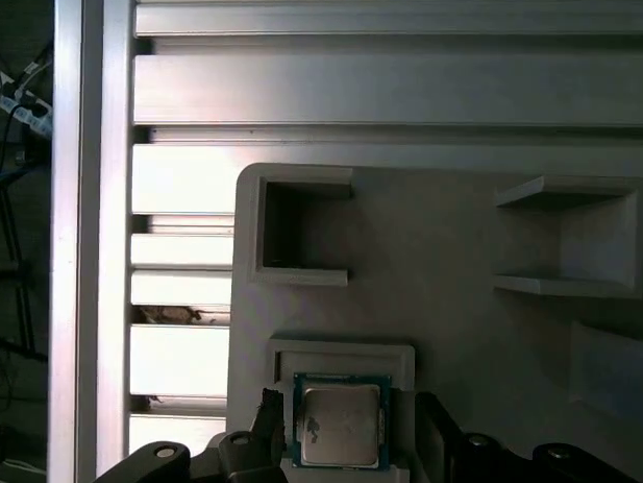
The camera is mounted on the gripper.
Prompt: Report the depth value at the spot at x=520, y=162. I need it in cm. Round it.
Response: 18 cm

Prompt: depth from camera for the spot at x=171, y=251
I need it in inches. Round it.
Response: 7 in

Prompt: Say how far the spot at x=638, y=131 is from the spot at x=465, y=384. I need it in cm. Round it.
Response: 13 cm

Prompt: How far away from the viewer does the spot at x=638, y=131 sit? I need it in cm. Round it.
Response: 18 cm

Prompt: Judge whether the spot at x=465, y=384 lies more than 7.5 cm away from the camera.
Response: yes

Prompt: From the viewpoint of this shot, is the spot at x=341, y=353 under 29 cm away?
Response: yes

